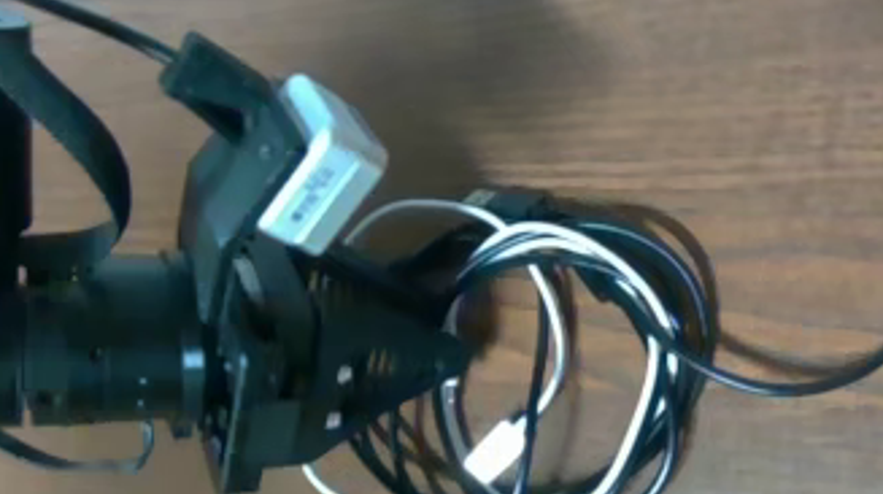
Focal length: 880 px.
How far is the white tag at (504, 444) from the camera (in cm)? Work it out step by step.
True size ≈ 3.0 cm
Opposite edges: (473, 476), (523, 426)
Apparent size = √((523 − 473)² + (476 − 426)²) = 71 px
Distance from the camera = focal length × true size ÷ apparent size = 880 × 3.0 ÷ 71 = 37.2 cm
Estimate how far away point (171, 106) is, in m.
0.476
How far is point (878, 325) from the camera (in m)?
0.298
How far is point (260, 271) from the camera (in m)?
0.282
